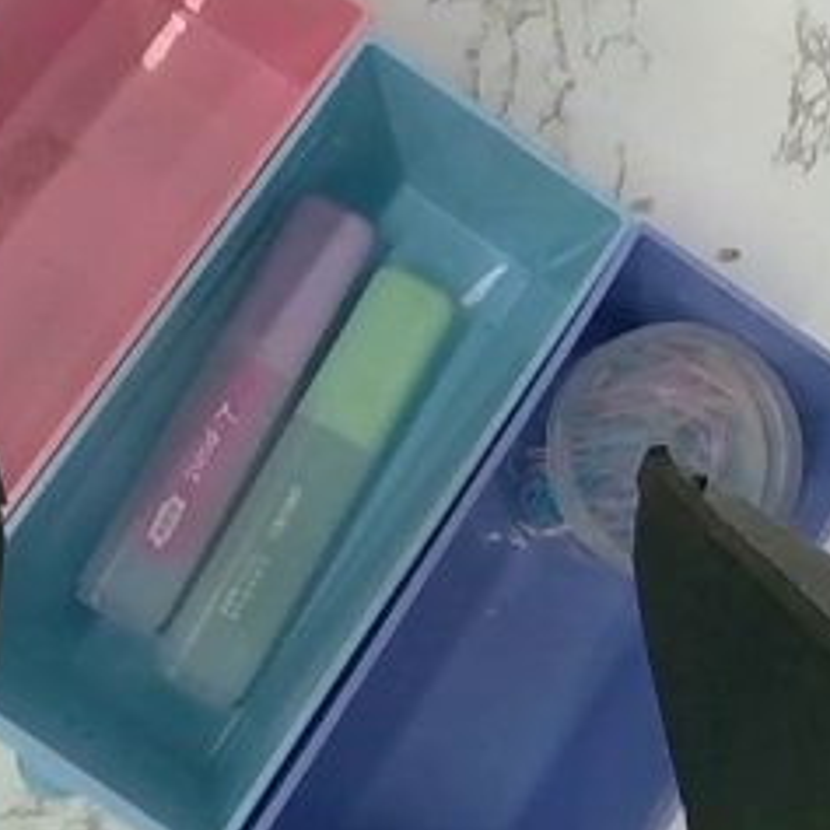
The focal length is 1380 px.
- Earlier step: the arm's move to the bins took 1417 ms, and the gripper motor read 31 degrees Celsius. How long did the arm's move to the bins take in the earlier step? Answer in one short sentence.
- The arm's move to the bins took 1417 ms.
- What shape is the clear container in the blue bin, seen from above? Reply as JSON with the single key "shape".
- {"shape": "round"}
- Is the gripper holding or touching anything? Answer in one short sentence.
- The gripper isn't clearly holding anything, though its dark finger overlaps the round clear container in view.
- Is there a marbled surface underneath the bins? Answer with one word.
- Yes
- How wide is the pink bar @ (x=236, y=390), for grasping purposes? [centimeters]
- Around 2.4 cm, I'd say.
